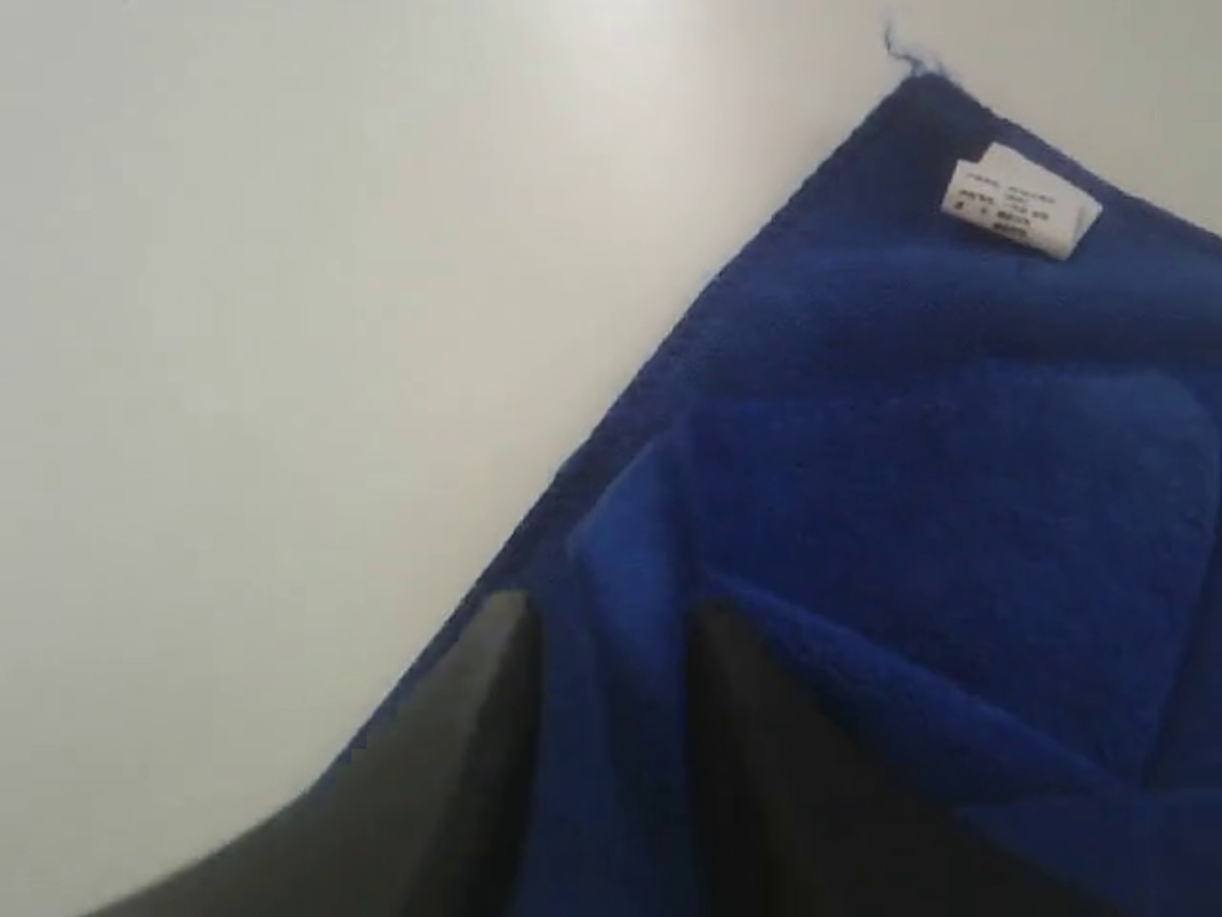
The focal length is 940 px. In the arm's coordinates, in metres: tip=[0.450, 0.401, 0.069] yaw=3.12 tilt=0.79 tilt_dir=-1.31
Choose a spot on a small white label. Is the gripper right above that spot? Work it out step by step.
Small white label: pixel (1024, 201)
Going straight down, the gripper lands at: (672, 706)
Offset right in the picture ≈ 0.069 m
Offset up in the picture ≈ 0.092 m
Picture right, in the arm's axes = (cos(yaw), sin(yaw)) = (cos(3.12), sin(3.12)) = (-1.000, 0.022)
Picture up, in the arm's axes = (-sin(yaw), cos(yaw)) = (-0.022, -1.000)
Move = offset right × picture right + offset up × picture up = 0.069 × (-1.000, 0.022) + 0.092 × (-0.022, -1.000) = (-0.071, -0.090) m
Goal = tip + move = (0.450, 0.401) + (-0.071, -0.090) = (0.379, 0.311) m
Length of the move = √((-0.071)² + (-0.090)²) = 0.115 m
Lined up (within 0.02 m)? 0.115 ≥ 0.02, so no
